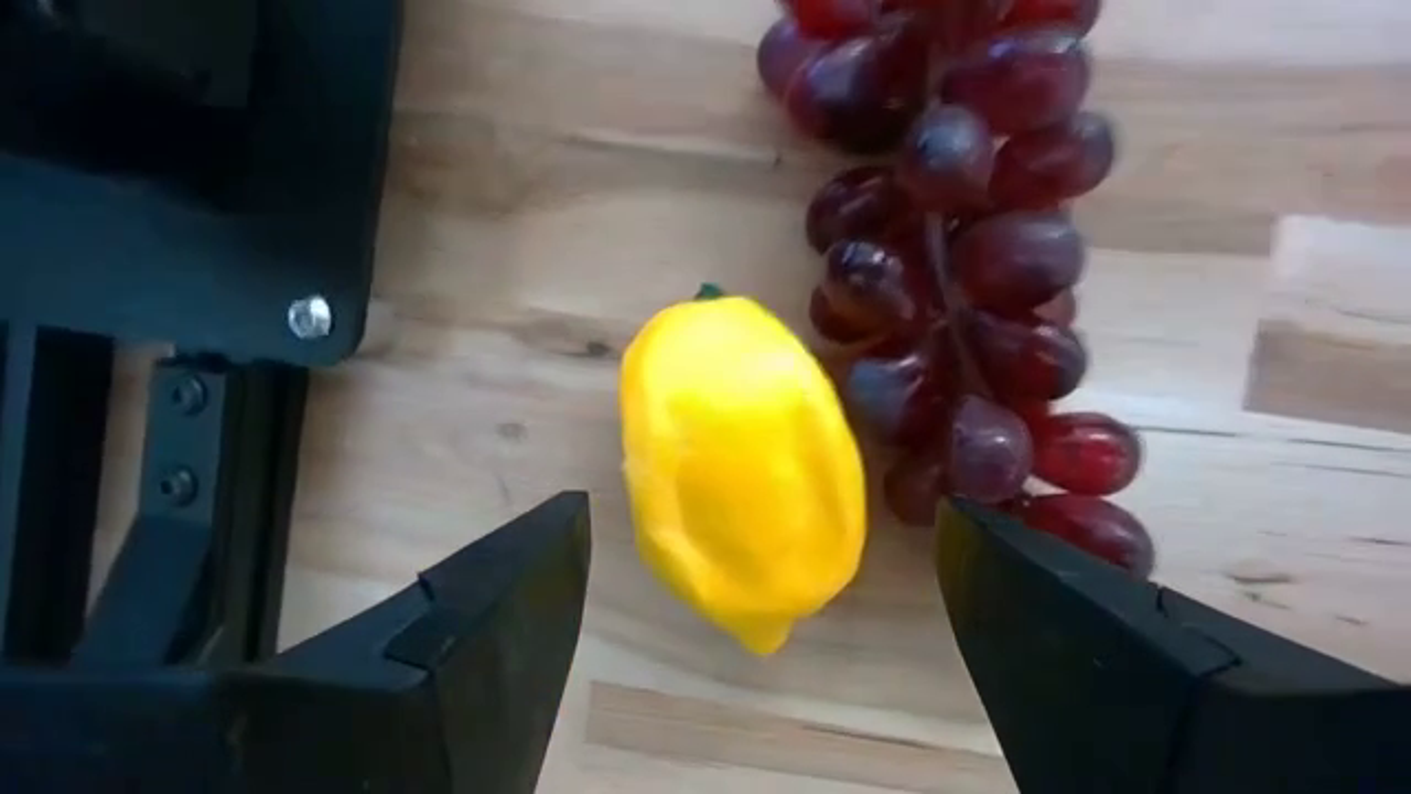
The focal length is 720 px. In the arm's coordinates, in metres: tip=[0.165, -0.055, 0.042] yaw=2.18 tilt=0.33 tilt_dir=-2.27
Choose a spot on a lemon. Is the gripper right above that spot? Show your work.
Lemon: at (744, 468)
Where the gripper would land: (776, 507)
Gap right in the image ≈ -0.005 m
Gap up in the image ≈ 0.006 m
Image right, in the arm's axes = (cos(yaw), sin(yaw)) = (cos(2.18), sin(2.18)) = (-0.572, 0.820)
Image up, in the arm's axes = (-sin(yaw), cos(yaw)) = (-0.820, -0.572)
Move = gap right × image right + gap up × image up = -0.005 × (-0.572, 0.820) + 0.006 × (-0.820, -0.572) = (-0.002, -0.008) m
Goal = tip + move = (0.165, -0.055) + (-0.002, -0.008) = (0.163, -0.063) m
Distance to move = √((-0.002)² + (-0.008)²) = 0.008 m
Lined up (within 0.02 m)? 0.008 < 0.02, so yes
